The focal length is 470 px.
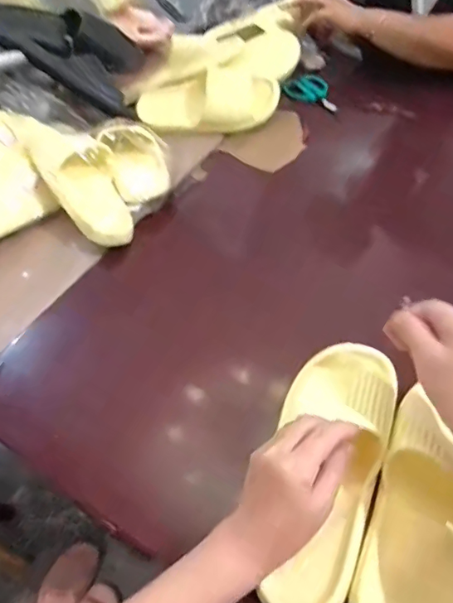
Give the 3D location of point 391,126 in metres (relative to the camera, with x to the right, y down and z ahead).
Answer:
(0.313, -0.333, 0.895)

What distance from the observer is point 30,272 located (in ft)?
2.452

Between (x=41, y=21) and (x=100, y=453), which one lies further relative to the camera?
(x=100, y=453)

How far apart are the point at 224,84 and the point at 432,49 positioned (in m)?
0.416

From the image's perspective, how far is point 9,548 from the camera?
3.875ft

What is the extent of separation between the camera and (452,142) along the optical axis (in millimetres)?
863

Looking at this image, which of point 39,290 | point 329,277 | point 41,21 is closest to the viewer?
point 39,290

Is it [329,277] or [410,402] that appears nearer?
[410,402]

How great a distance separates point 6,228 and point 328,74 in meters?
0.736

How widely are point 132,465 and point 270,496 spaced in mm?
1001

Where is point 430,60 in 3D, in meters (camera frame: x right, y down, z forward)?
(0.401, -0.475, 0.929)

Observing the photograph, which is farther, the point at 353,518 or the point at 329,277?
the point at 329,277

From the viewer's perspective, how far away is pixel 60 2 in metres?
0.888

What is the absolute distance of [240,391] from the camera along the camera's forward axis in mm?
1453

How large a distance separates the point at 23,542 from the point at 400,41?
4.695 feet

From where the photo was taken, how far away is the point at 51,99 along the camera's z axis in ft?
2.859

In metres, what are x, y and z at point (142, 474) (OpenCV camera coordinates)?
(-0.227, 0.466, 1.271)

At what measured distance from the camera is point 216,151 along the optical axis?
2.876ft

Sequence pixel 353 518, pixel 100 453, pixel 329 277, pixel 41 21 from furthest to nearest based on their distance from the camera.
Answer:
pixel 100 453 > pixel 329 277 > pixel 41 21 > pixel 353 518

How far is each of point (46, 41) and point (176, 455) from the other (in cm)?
103.4

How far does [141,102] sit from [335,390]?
2.314ft

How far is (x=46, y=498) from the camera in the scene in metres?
1.232

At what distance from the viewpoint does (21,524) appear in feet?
3.959
